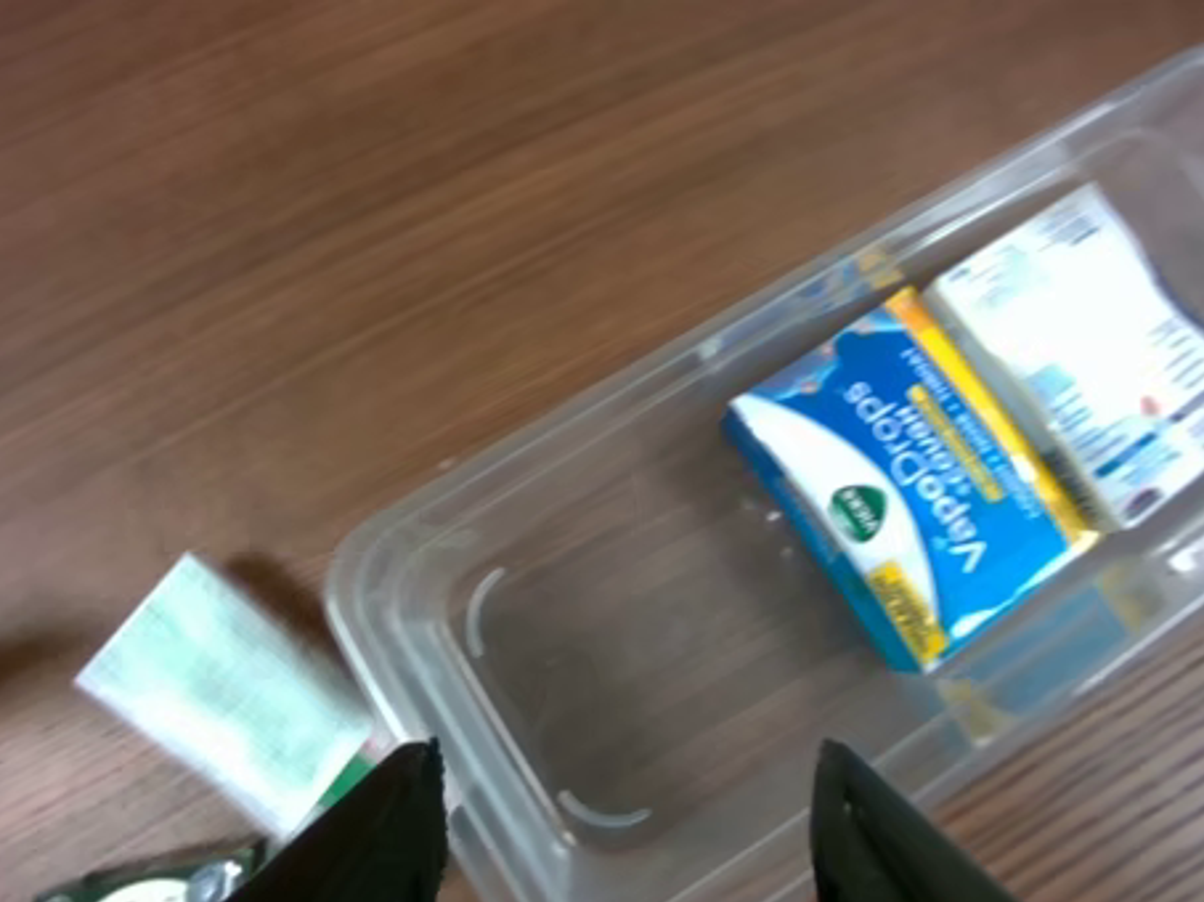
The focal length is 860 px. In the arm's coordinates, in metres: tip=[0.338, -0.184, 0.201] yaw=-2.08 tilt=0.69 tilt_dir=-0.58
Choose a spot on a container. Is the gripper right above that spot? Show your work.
Container: pixel (592, 622)
Where the gripper would land: (593, 713)
Gap right in the picture ≈ -0.001 m
Gap up in the picture ≈ 0.032 m
Picture right, in the arm's axes = (cos(yaw), sin(yaw)) = (cos(-2.08), sin(-2.08)) = (-0.487, -0.873)
Picture up, in the arm's axes = (-sin(yaw), cos(yaw)) = (0.873, -0.487)
Move = gap right × picture right + gap up × picture up = -0.001 × (-0.487, -0.873) + 0.032 × (0.873, -0.487) = (0.028, -0.015) m
New position = tip + move = (0.338, -0.184) + (0.028, -0.015) = (0.366, -0.199) m
Length of the move = √(0.028² + (-0.015)²) = 0.032 m
Lined up (within 0.02 m)? 0.032 ≥ 0.02, so no
